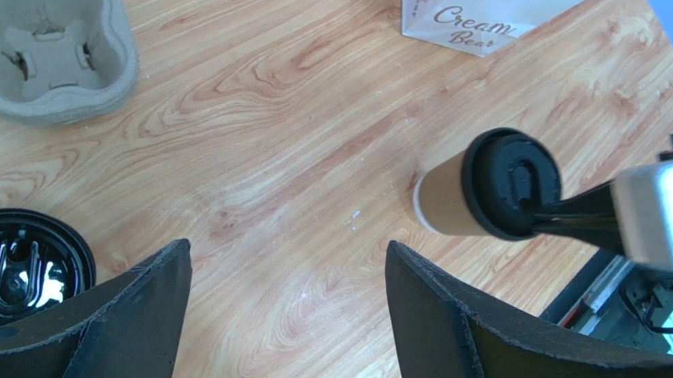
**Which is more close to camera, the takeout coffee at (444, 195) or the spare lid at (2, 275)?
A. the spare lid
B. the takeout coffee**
A.

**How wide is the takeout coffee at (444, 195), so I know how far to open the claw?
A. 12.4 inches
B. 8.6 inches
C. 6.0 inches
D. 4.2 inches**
D.

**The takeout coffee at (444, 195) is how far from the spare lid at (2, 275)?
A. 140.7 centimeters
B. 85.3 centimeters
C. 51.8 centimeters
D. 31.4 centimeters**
D.

